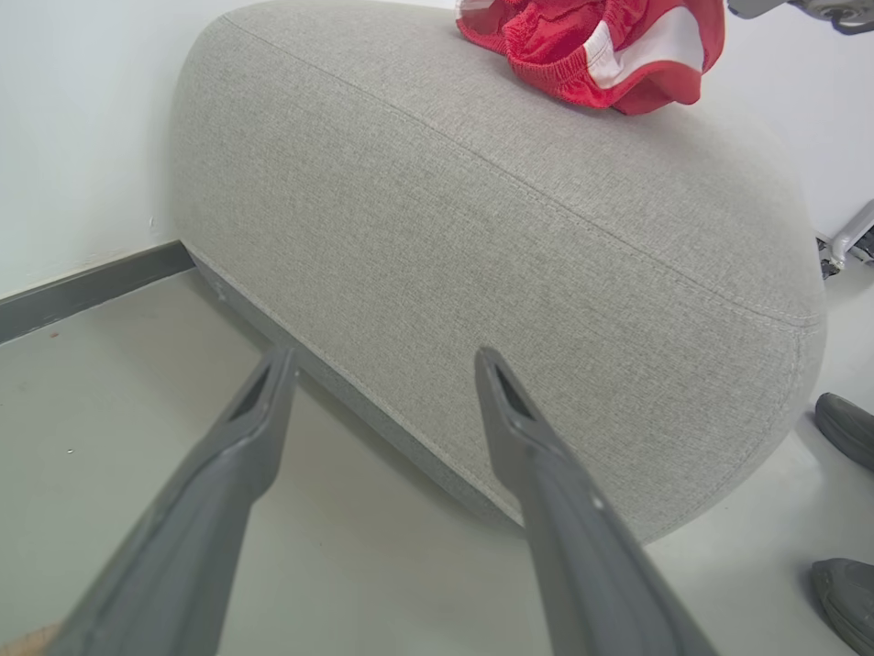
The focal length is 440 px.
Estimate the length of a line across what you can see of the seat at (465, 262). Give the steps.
True span ≈ 51.4 cm
Opposite edges: (171, 162), (815, 381)
Span in pixels = √((815 − 171)² + (381 − 162)²) = 680 px
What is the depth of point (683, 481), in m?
0.27
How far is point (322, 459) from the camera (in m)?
0.45
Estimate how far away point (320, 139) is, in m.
0.31
